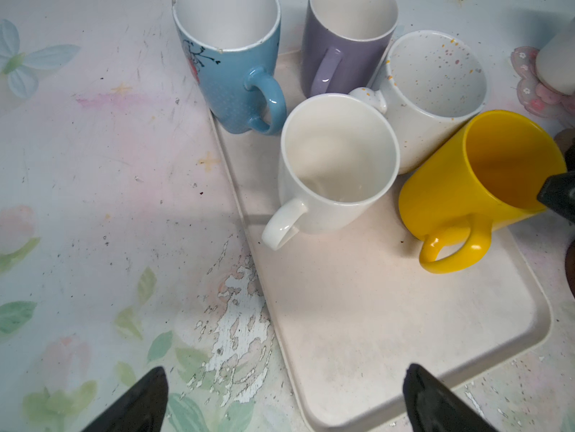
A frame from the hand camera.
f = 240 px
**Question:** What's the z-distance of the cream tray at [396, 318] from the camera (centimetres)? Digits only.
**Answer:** 23.2

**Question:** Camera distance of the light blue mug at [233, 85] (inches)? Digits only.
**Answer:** 8.1

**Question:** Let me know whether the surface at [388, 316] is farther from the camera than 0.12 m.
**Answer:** Yes

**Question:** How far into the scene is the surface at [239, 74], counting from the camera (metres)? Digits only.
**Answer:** 0.198

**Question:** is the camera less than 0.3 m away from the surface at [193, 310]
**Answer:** Yes

